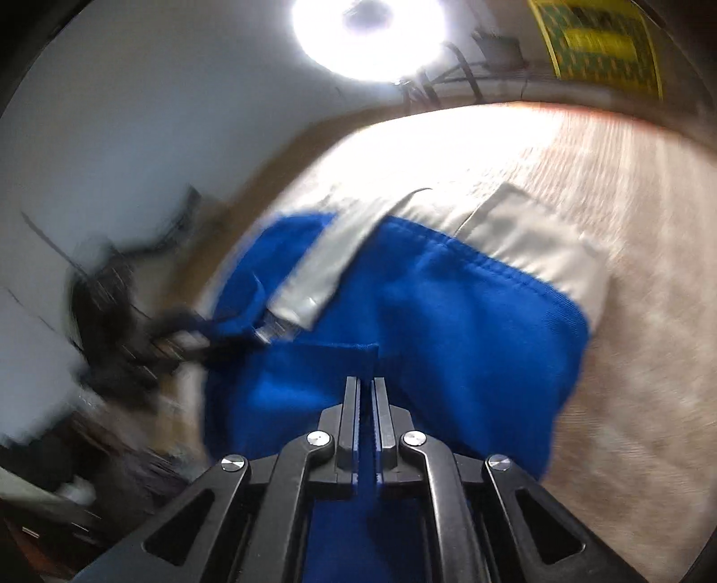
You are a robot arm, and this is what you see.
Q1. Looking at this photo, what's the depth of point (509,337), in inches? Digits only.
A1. 4

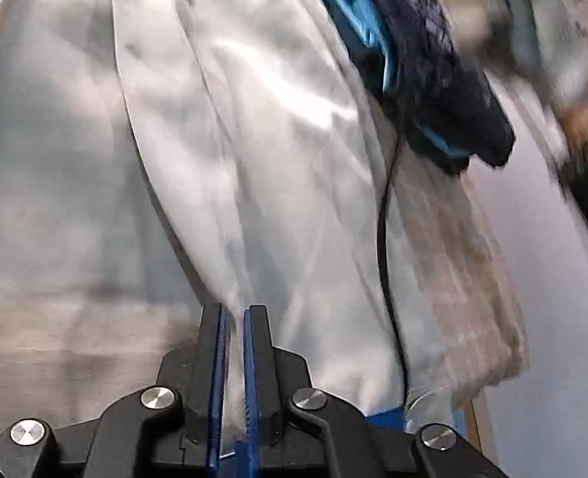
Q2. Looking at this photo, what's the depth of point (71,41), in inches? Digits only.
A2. 6

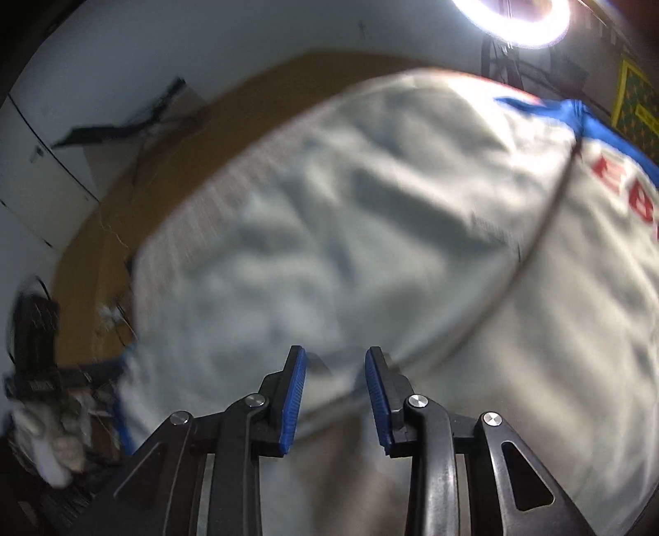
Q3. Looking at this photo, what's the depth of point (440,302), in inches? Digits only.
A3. 5

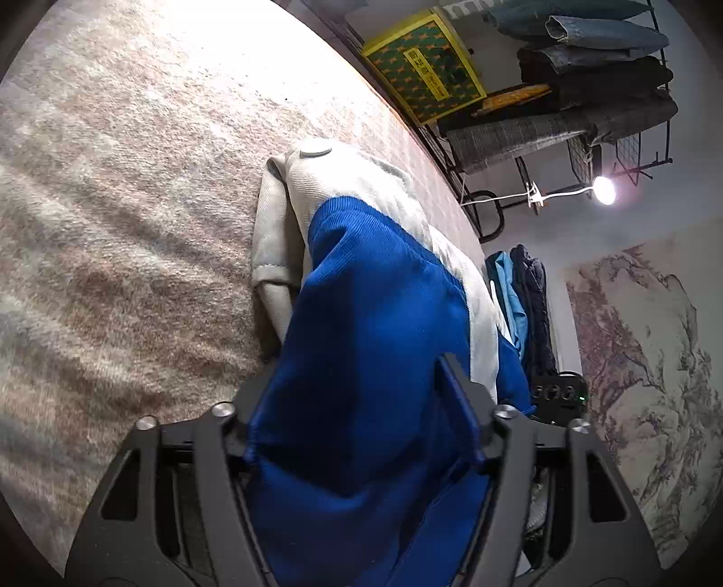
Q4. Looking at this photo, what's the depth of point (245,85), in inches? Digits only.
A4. 6

